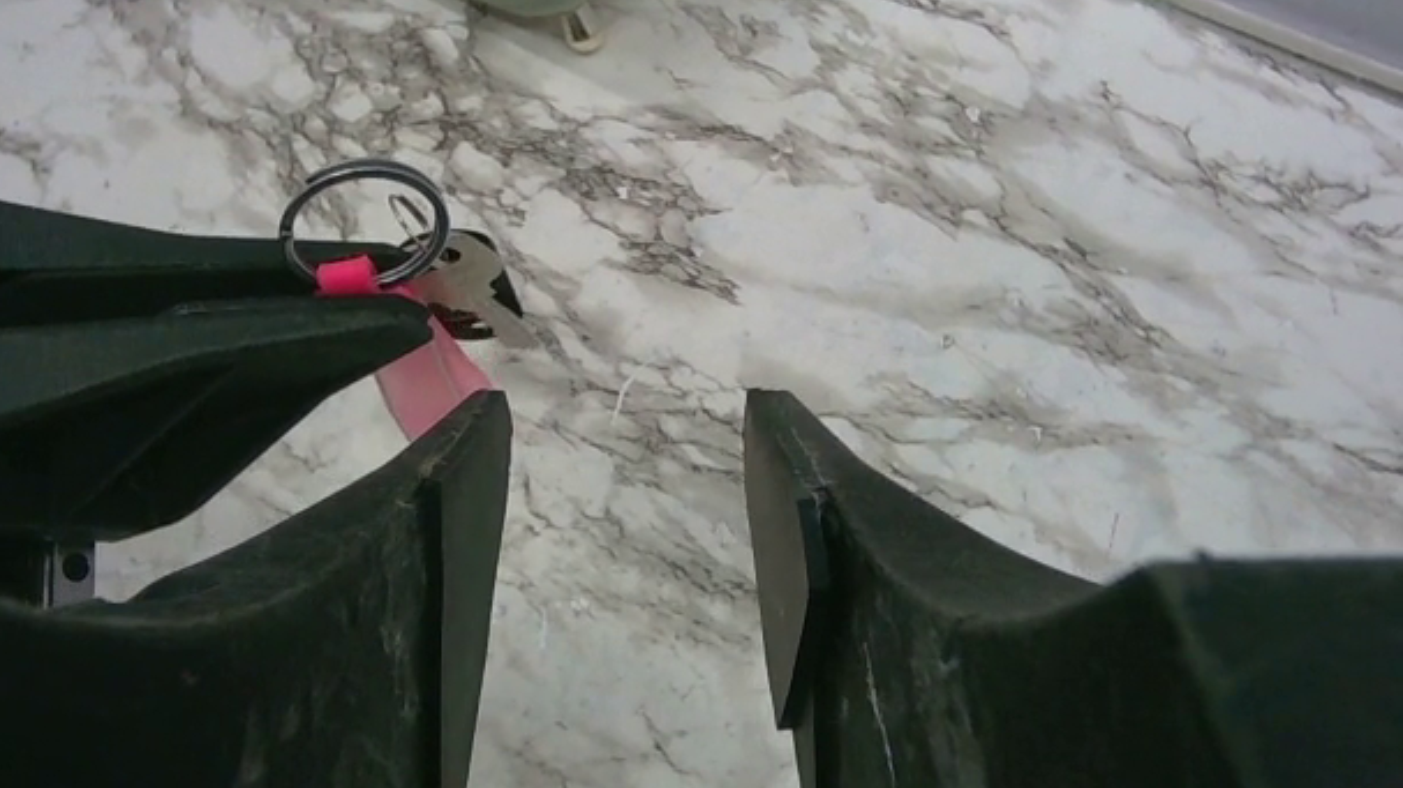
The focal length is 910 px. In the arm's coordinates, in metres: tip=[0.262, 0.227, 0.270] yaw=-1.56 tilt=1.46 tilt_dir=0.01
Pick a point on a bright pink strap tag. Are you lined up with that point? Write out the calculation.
Bright pink strap tag: pixel (435, 380)
Going straight down, the gripper lands at: (661, 690)
Offset right in the image ≈ -0.045 m
Offset up in the image ≈ 0.030 m
Image right, in the arm's axes = (cos(yaw), sin(yaw)) = (cos(-1.56), sin(-1.56)) = (0.011, -1.000)
Image up, in the arm's axes = (-sin(yaw), cos(yaw)) = (1.000, 0.011)
Move = offset right × image right + offset up × image up = -0.045 × (0.011, -1.000) + 0.030 × (1.000, 0.011) = (0.030, 0.045) m
New position = tip + move = (0.262, 0.227) + (0.030, 0.045) = (0.292, 0.272) m
Distance to move = √(0.030² + 0.045²) = 0.054 m
Lined up (within 0.02 m)? 0.054 ≥ 0.02, so no
